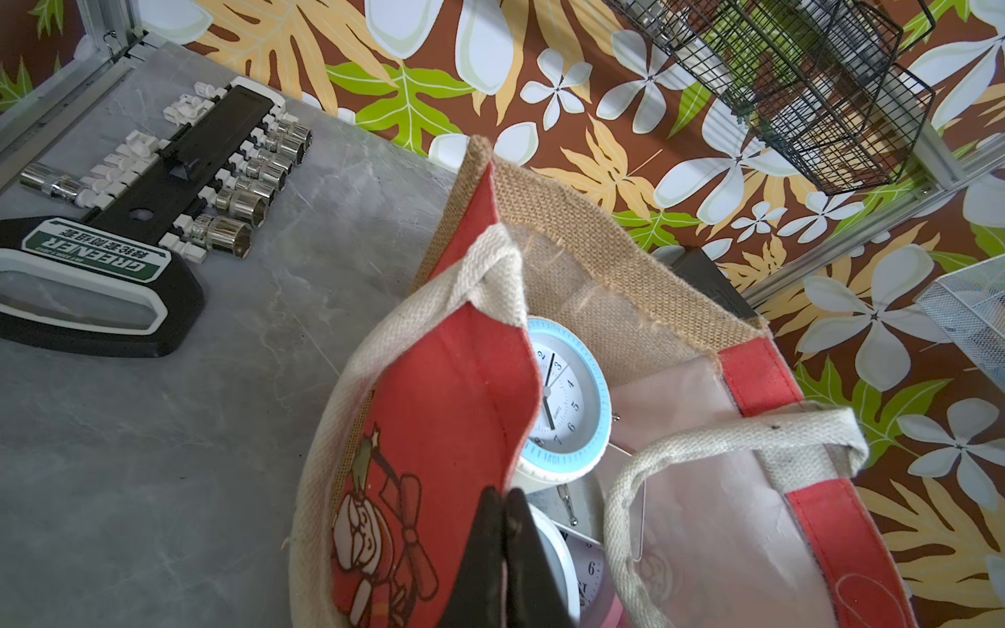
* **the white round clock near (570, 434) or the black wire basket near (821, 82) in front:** the white round clock
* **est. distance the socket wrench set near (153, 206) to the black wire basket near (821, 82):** 31 in
